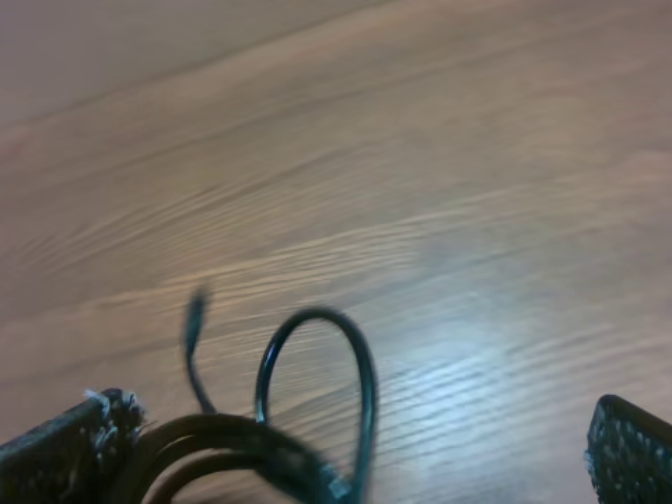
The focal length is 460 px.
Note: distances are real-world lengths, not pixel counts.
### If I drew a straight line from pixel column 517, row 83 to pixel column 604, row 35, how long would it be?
~4.9 in.

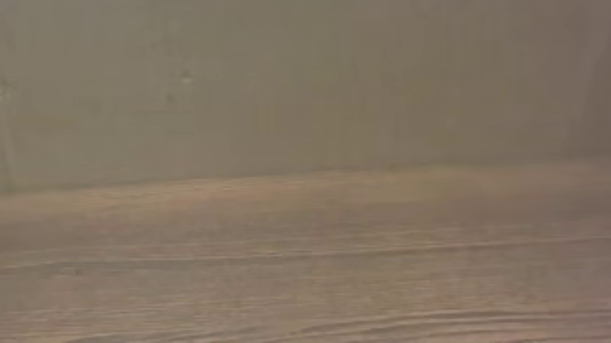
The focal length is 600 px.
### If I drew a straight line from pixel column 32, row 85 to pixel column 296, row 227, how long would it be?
~11.6 in.

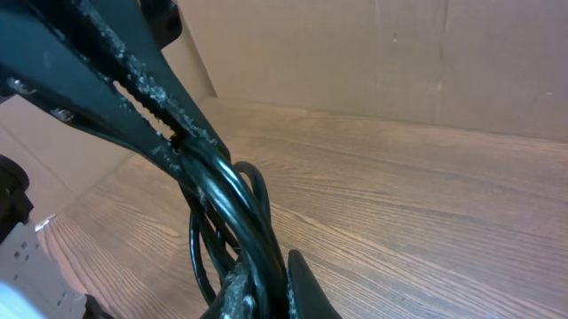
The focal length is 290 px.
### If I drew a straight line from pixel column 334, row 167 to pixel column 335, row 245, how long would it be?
~8.4 in.

